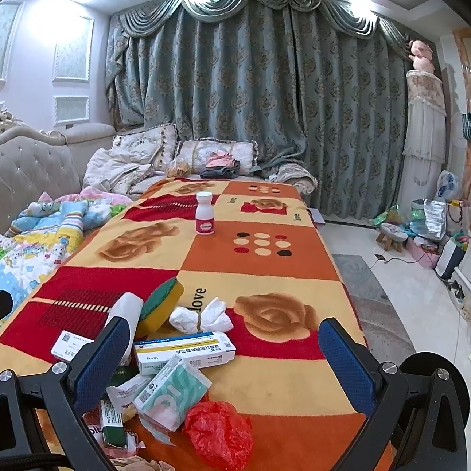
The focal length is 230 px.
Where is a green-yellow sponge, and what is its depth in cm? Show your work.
Pixel: (158, 307)
Edges: (146, 300), (168, 317)
Span in pixels = sqrt((168 - 146)^2 + (317 - 300)^2) = 28 px
Physical span: about 3.8 cm
Distance from the camera = focal length * physical span / span in pixels = 230 * 3.8 / 28 = 31.2 cm
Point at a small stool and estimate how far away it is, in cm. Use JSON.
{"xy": [395, 234], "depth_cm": 139.8}
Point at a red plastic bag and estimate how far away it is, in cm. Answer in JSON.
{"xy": [219, 433], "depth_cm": 14.4}
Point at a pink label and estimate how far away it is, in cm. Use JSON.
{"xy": [205, 226], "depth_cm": 57.2}
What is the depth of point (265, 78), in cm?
145.7
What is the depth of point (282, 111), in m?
1.58
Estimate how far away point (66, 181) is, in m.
1.26
